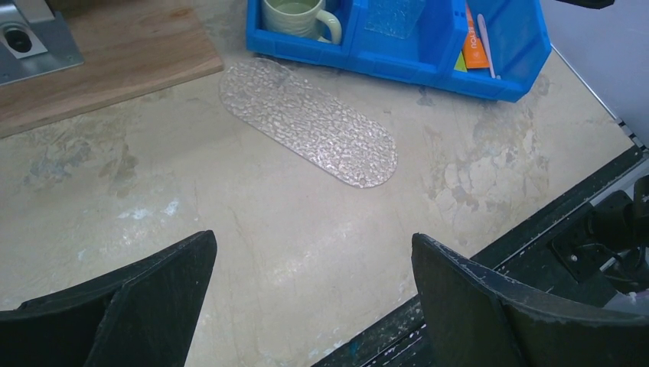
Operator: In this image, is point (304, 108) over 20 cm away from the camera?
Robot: yes
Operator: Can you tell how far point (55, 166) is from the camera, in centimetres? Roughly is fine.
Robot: It's about 40 cm away.
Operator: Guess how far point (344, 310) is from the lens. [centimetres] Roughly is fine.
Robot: The camera is 41 cm from point (344, 310).
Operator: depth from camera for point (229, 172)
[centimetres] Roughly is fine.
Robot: Around 45 cm.
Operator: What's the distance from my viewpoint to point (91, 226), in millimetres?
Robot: Approximately 388 mm.
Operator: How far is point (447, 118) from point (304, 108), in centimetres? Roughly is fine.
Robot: Approximately 24 cm.
